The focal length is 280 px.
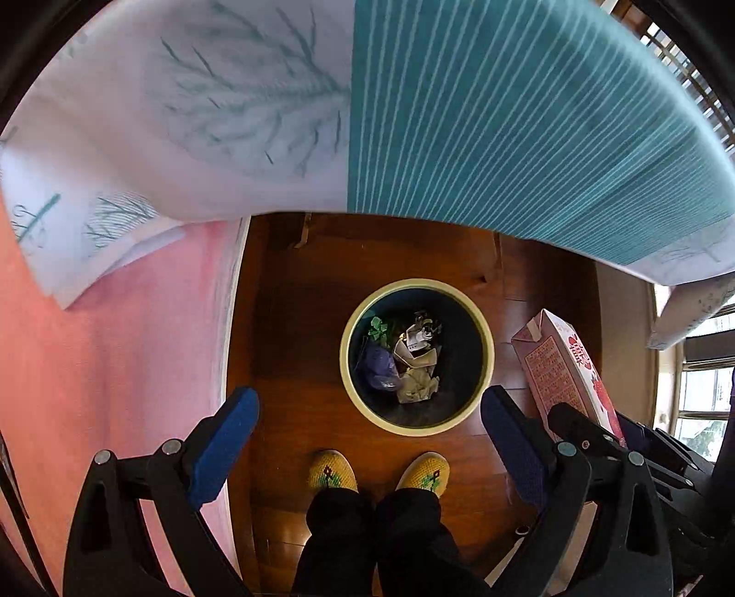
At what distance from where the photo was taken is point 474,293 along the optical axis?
0.680 m

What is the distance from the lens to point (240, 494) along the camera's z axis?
0.568 m

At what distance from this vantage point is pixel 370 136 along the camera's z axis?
9.2 centimetres

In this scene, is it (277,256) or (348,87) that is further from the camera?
(277,256)

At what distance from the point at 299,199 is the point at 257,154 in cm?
3.9

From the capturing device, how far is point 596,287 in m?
0.632

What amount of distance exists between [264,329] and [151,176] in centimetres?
56.6

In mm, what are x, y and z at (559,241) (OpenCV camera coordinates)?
(126, -45, 150)

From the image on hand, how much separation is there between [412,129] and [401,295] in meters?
0.391

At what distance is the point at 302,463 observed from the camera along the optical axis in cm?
60.0

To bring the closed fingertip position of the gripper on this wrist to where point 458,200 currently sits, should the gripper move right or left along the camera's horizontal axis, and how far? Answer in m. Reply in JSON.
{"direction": "right", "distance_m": 0.046}

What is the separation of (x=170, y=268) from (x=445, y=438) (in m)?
0.657

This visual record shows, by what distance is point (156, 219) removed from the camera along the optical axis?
0.145 metres

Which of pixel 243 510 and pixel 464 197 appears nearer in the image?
pixel 464 197

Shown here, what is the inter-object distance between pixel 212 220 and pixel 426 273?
1.905 ft

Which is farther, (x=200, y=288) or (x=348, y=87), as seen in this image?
(x=200, y=288)

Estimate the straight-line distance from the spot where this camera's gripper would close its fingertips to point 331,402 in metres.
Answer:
0.533

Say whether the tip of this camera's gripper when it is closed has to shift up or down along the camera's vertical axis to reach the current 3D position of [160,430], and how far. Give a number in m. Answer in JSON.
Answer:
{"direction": "down", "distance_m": 0.078}

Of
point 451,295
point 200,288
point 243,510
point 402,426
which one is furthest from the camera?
point 243,510

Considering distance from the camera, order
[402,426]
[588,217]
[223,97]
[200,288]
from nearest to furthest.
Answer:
[223,97] → [588,217] → [200,288] → [402,426]

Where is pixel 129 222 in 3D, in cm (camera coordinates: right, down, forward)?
(-16.1, -6.0, 13.5)

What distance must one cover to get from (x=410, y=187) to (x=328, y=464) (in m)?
0.604

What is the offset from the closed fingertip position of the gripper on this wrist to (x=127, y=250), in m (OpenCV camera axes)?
(-0.179, -0.080, 0.021)

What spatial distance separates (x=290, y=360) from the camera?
2.086 ft

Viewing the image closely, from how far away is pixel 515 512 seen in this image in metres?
0.592

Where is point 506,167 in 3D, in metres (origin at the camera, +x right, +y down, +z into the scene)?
(0.058, -0.060, 0.097)

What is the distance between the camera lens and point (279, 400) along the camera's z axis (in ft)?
2.036
